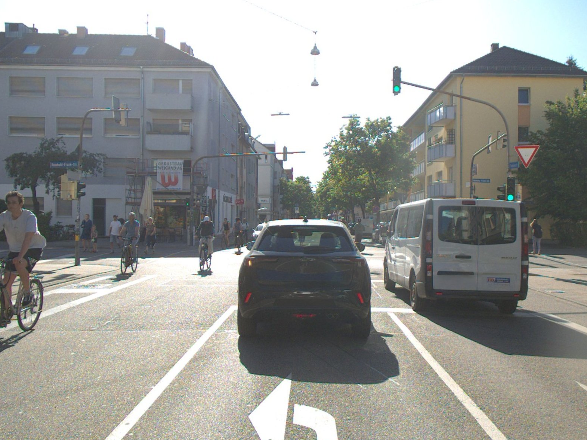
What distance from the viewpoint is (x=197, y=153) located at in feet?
148

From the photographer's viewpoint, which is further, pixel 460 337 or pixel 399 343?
pixel 460 337

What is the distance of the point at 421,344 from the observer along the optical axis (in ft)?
24.8

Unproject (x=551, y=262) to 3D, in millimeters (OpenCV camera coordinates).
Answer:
(10671, 1658, 24470)

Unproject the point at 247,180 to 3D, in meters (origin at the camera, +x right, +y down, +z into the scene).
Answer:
(-5.49, -4.43, 71.92)

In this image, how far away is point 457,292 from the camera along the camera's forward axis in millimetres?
9742

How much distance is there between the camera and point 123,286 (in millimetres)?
14524

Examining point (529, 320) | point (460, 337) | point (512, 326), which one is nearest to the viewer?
point (460, 337)

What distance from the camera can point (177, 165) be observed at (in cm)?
4267

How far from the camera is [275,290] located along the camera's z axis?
750cm

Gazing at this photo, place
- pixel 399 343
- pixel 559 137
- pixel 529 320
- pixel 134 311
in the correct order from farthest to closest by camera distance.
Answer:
pixel 559 137, pixel 134 311, pixel 529 320, pixel 399 343

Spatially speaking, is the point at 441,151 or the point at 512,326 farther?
the point at 441,151

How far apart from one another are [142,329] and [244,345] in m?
1.92

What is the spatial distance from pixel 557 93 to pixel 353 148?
18093mm

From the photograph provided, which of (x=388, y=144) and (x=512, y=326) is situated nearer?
(x=512, y=326)

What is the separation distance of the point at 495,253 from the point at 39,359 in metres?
6.92

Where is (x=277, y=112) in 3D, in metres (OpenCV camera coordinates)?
(-1.18, -7.60, 44.88)

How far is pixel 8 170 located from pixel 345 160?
27932 millimetres

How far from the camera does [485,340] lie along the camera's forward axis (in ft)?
26.0

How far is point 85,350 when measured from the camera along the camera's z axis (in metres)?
7.33

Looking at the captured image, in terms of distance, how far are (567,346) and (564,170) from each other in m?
33.0

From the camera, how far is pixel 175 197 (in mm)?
45122

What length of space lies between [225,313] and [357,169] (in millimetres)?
47298
